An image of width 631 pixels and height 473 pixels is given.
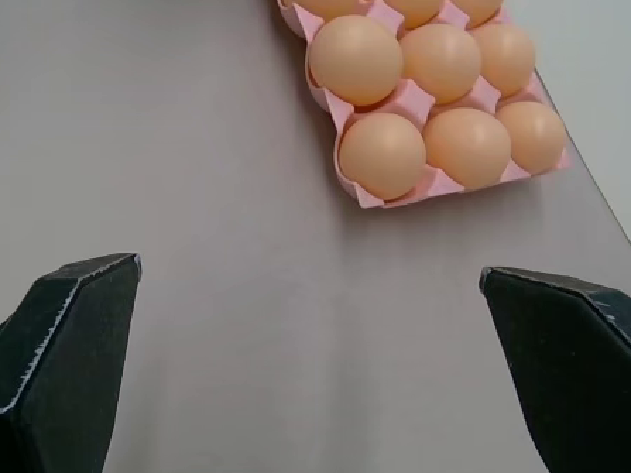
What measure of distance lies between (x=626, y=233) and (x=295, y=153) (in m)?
0.21

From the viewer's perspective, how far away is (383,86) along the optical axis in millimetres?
259

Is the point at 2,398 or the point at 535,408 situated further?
the point at 535,408

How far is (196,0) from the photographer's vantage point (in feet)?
0.93

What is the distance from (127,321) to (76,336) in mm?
28

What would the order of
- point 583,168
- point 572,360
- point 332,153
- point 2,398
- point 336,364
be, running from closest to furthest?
point 2,398
point 572,360
point 336,364
point 332,153
point 583,168

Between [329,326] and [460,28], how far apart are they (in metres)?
0.16

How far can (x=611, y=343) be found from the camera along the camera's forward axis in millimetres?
70

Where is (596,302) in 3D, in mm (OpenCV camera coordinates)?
(37, 9, 75)

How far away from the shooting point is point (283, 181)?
0.26 m

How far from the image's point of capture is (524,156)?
0.29 m

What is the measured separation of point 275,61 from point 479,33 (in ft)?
0.36

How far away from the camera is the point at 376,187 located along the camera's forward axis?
0.25 metres

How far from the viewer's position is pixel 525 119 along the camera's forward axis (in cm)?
28.9

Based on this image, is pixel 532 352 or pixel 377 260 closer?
pixel 532 352

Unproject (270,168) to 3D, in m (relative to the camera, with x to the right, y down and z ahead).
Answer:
(-0.021, -0.032, 0.259)

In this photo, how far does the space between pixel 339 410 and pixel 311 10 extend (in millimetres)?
183

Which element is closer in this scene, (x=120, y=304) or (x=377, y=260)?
(x=120, y=304)

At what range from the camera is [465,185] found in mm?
271

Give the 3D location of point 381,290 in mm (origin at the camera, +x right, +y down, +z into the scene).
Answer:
(30, 24, 255)

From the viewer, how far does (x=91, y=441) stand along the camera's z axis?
0.240ft

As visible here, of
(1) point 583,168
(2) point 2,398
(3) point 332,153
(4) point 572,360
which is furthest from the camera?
(1) point 583,168

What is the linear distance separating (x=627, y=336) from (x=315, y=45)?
0.21 meters
